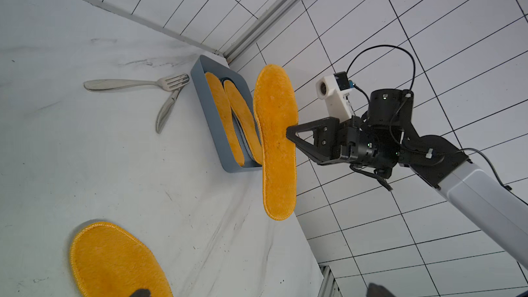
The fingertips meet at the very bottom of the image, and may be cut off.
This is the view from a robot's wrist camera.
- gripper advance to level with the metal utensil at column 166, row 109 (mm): 352
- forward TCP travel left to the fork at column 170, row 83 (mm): 407
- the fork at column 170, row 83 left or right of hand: left
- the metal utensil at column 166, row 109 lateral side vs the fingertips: left
